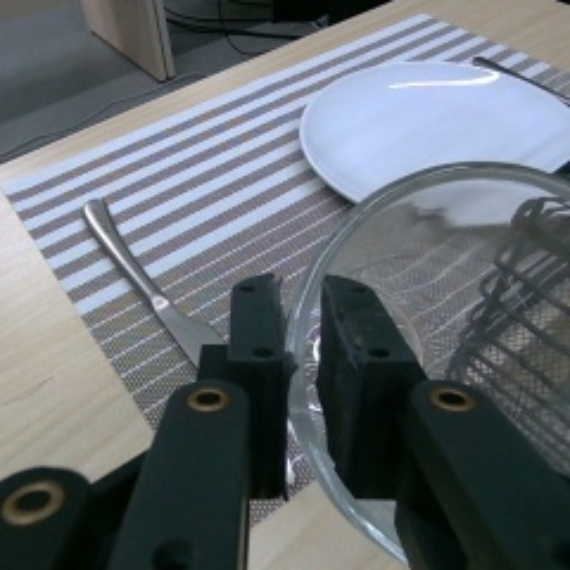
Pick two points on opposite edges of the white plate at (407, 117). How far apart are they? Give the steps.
True size ≈ 20.1 cm
Edge pixels: (303, 143), (561, 102)
Apparent size = √((561 − 303)² + (143 − 102)²) = 261 px
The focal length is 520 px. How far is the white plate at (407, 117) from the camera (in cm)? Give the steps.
Depth = focal length × true size ÷ apparent size = 520 × 20.1 ÷ 261 = 40.0 cm
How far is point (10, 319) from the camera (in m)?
0.297
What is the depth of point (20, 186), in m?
0.375
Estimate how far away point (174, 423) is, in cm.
6.7
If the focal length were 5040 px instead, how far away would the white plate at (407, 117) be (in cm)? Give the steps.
Depth = focal length × true size ÷ apparent size = 5040 × 20.1 ÷ 261 = 388.1 cm
